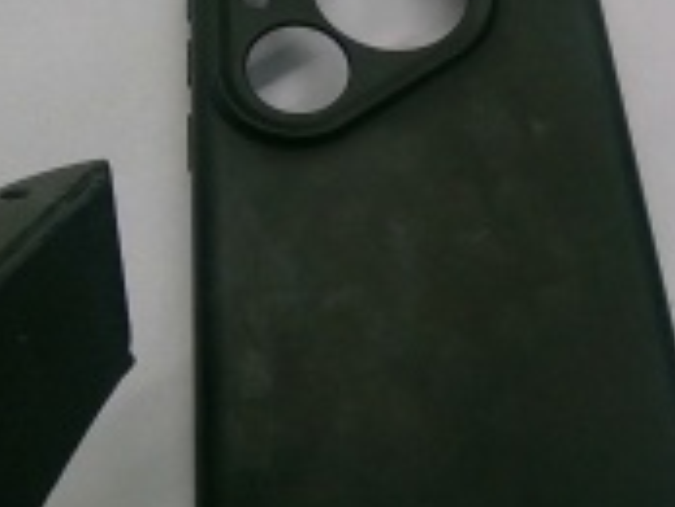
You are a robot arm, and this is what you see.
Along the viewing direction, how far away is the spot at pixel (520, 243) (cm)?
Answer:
13.8 centimetres.
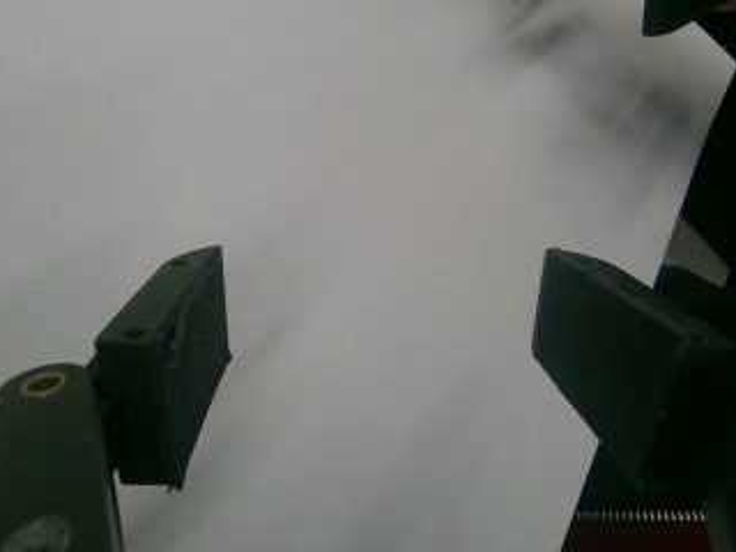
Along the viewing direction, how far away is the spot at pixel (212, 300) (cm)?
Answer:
9.4 centimetres.
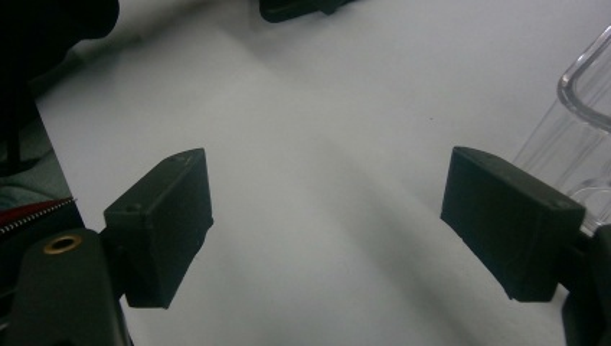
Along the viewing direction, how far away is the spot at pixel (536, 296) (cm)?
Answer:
7.3 centimetres.
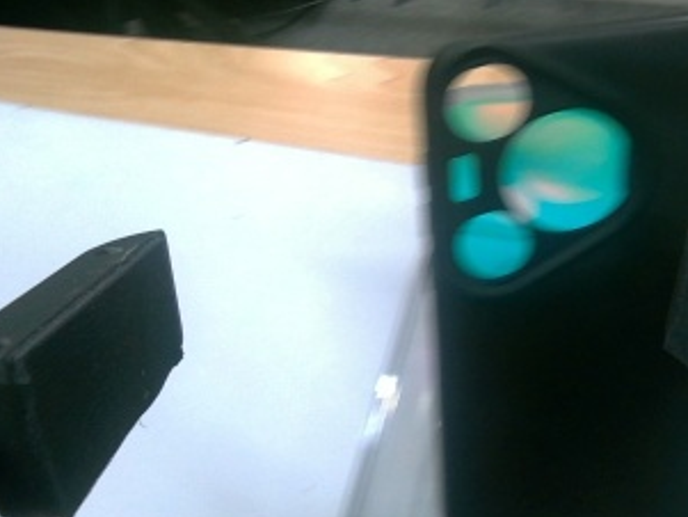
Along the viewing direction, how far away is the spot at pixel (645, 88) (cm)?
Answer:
10.0 centimetres.
